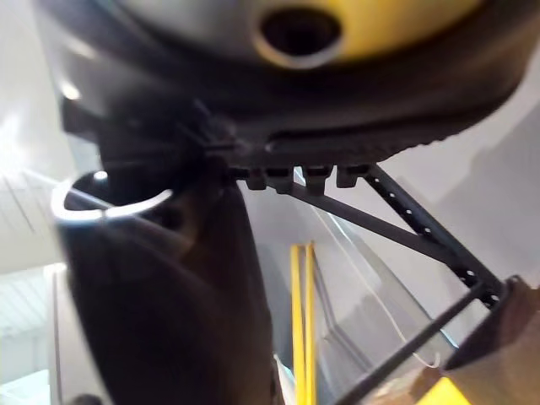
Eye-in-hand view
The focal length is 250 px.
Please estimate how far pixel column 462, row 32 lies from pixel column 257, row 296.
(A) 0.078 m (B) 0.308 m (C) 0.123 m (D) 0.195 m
A
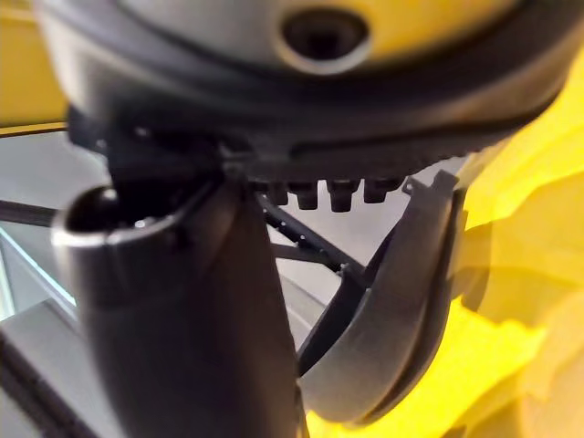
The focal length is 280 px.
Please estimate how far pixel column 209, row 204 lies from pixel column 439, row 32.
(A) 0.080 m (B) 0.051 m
B
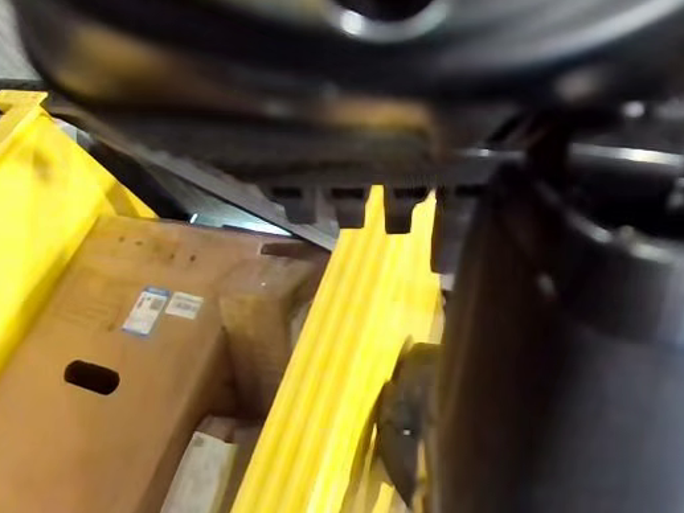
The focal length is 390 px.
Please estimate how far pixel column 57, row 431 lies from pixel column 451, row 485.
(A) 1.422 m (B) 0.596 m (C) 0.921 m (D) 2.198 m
B
